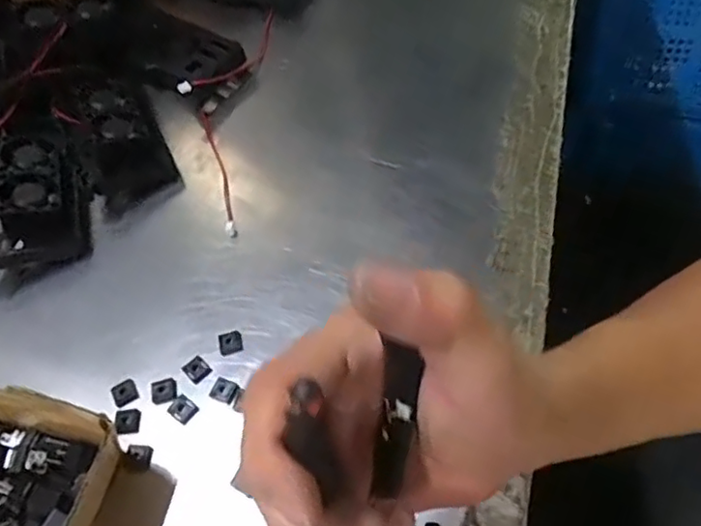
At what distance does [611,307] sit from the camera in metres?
1.37

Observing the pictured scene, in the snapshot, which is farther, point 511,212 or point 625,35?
point 625,35

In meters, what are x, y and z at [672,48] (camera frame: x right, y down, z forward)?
(0.578, -0.384, 1.074)

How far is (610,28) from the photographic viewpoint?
1092 mm

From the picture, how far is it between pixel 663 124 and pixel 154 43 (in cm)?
93.6

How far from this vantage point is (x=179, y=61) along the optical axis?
1.770 feet

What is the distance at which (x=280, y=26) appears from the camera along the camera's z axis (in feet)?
1.92

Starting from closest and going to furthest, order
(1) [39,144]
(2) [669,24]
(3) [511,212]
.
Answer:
(3) [511,212] < (1) [39,144] < (2) [669,24]

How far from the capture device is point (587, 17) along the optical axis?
1.10m

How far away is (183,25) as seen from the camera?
0.55m

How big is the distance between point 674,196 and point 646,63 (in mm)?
274

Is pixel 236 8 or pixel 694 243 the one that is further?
pixel 694 243

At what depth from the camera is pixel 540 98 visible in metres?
0.48

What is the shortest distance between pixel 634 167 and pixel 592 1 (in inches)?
12.69

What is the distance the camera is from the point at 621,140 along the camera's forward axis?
1.15 m

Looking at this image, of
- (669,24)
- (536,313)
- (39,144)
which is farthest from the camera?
(669,24)

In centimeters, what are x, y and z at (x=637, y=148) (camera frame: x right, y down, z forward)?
(54.7, -21.8, 114.4)

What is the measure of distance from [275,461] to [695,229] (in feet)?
4.30

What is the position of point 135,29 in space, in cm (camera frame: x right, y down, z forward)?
(-18.7, -20.4, 54.8)

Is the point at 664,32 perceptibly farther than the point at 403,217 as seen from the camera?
Yes

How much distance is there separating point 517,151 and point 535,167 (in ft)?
0.07

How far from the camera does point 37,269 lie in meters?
0.45

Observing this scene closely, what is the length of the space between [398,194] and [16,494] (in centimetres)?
29.0
